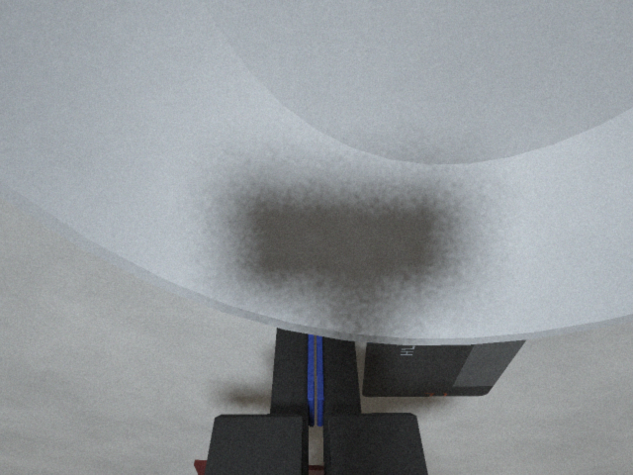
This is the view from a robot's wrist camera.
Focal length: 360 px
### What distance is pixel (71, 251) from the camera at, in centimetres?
Around 9 cm.

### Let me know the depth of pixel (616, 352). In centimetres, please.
13 cm, roughly.

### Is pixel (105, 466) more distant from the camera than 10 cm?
yes

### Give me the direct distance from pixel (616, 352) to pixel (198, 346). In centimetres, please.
Roughly 15 cm.

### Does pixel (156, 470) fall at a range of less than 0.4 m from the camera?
yes

